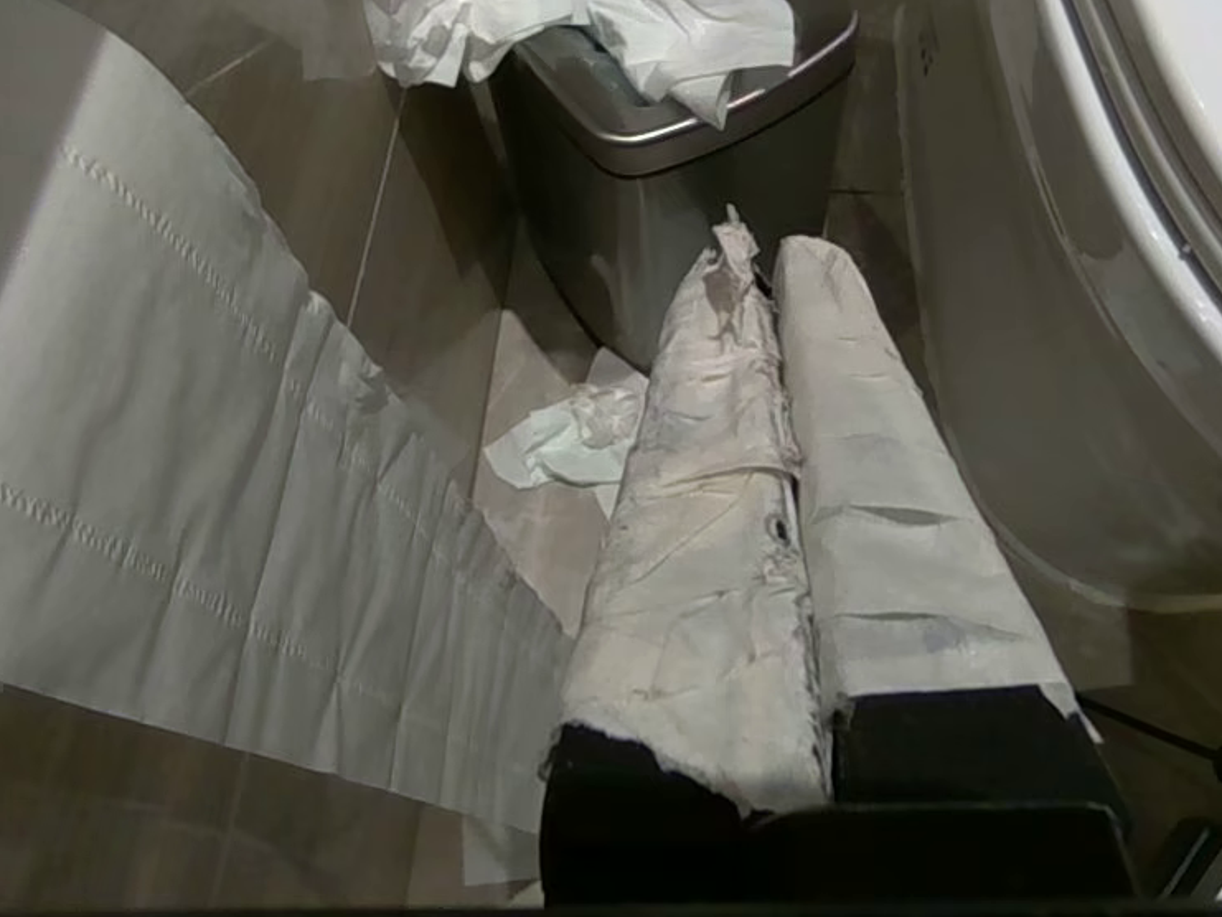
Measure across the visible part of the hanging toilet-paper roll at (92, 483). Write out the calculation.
Real size ~ 10.1 cm
Edge pixels: (41, 694), (186, 101)
Apparent size = sqrt((186 - 41)**2 + (694 - 101)**2) = 610 px
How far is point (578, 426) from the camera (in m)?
0.79
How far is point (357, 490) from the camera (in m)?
0.28
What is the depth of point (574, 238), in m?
0.68
